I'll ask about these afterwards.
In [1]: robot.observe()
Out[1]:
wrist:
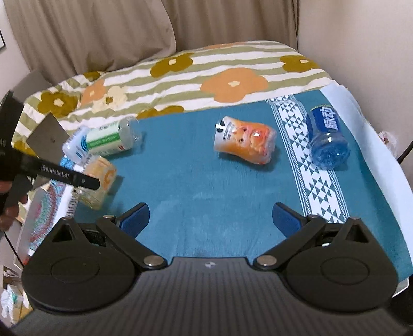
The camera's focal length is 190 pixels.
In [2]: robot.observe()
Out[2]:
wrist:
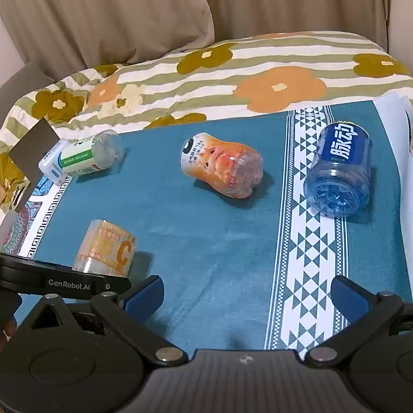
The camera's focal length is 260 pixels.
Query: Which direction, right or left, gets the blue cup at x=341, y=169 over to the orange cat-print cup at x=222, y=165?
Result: Left.
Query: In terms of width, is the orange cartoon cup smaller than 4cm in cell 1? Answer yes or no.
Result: No.
